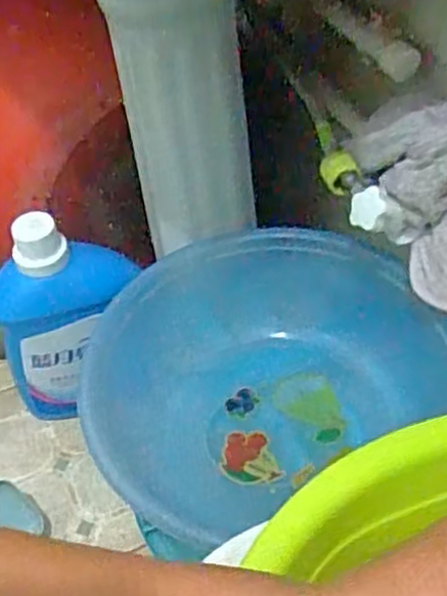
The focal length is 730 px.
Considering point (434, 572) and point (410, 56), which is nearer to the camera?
point (434, 572)

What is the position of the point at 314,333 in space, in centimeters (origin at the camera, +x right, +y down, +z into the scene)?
(8.8, 3.5, 71.2)

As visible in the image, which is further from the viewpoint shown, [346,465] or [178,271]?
[178,271]

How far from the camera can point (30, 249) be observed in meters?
0.794

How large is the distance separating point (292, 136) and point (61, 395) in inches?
16.75

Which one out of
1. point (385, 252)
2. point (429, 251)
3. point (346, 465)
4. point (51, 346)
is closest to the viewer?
point (346, 465)

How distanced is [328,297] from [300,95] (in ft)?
0.845

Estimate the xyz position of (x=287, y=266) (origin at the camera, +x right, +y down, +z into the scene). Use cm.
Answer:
(6.1, -2.9, 70.0)

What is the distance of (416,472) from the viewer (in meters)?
0.404

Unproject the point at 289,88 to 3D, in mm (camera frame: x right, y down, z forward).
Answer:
(73, -231, 820)

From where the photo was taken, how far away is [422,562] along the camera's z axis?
26.8cm

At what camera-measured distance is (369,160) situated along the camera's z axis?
0.628m

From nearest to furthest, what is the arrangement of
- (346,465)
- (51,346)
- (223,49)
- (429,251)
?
(346,465) → (429,251) → (223,49) → (51,346)

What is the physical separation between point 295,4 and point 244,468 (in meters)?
0.448

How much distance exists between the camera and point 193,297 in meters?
0.708

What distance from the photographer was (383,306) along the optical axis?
694 mm

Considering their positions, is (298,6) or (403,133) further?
(298,6)

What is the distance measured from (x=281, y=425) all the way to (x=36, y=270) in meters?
0.321

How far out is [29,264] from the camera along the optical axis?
0.799m

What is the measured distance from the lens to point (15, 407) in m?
0.980

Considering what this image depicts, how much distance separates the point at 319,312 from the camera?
2.324ft

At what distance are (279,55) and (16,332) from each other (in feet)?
1.398

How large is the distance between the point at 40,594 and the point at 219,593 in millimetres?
66
